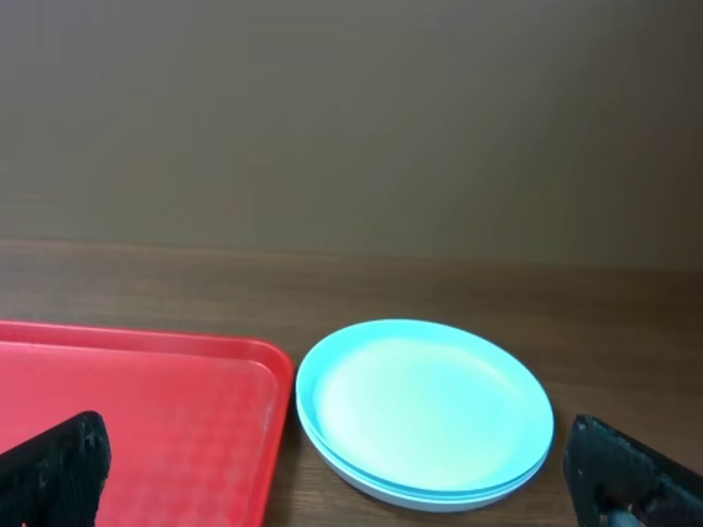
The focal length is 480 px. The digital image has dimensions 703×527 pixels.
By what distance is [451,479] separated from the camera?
1.018 ft

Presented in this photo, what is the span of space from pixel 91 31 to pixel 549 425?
599 mm

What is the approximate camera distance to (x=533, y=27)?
0.516 meters

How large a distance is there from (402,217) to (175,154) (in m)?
0.295

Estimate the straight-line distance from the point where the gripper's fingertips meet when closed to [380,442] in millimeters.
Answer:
258

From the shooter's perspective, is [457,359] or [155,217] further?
[155,217]

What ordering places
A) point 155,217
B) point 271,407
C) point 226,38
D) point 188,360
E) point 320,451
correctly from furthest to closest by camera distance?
point 155,217 > point 226,38 > point 188,360 > point 271,407 > point 320,451

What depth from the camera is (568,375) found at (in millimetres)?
427

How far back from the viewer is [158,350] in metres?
0.418

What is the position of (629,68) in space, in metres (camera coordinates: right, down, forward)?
(0.309, -0.218, 0.533)

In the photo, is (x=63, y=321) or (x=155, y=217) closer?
(x=63, y=321)

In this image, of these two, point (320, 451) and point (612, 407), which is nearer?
point (320, 451)

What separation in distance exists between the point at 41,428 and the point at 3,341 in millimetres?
135

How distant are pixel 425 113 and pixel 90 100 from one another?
1.306ft

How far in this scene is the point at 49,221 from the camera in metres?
0.619

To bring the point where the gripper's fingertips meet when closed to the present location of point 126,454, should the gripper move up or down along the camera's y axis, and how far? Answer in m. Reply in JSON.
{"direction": "down", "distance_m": 0.095}

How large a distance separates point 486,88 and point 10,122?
1.880ft

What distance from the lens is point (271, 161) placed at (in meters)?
0.583

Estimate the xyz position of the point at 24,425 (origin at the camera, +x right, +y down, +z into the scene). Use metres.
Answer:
(-0.235, 0.116, 0.331)

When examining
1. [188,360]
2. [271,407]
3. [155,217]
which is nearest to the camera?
[271,407]

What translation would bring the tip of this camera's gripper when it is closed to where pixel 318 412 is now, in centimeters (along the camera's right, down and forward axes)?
(-2.1, 7.6, 25.8)

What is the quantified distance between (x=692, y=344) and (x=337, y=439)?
1.268 ft

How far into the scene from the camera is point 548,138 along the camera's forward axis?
56.8 cm

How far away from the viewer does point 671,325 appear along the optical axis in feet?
1.702

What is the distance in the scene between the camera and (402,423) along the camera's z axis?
35.3 cm

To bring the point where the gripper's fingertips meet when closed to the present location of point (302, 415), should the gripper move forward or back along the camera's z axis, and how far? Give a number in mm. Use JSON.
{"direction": "forward", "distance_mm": 237}

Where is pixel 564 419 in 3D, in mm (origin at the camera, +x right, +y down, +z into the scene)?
(166, 122, 375)
